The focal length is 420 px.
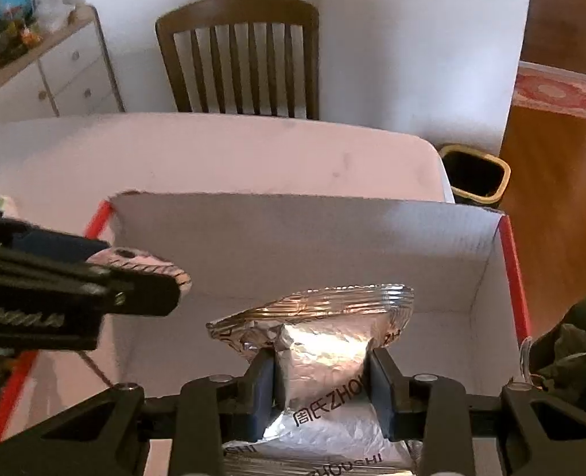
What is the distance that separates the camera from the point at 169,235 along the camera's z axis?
11.61 inches

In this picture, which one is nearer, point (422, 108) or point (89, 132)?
point (89, 132)

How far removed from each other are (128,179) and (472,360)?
0.402 m

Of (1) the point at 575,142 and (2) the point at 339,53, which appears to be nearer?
(2) the point at 339,53

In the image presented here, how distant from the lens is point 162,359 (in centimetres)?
30.1

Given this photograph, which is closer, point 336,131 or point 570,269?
point 336,131

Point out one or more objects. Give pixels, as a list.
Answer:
- silver foil bag (321, 327)

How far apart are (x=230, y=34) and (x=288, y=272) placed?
926 millimetres

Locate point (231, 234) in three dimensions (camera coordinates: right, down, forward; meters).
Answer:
(-0.040, -0.002, 0.276)

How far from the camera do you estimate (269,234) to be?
267 mm

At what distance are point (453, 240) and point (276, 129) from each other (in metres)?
0.312

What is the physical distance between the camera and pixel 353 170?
0.433 m

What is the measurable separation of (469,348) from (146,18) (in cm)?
120.4

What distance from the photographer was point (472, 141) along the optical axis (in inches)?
43.39

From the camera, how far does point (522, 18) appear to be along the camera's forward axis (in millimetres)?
817

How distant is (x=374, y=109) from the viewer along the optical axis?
1.127 meters

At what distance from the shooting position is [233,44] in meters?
1.030

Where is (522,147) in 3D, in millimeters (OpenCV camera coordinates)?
(991, -409, 1669)
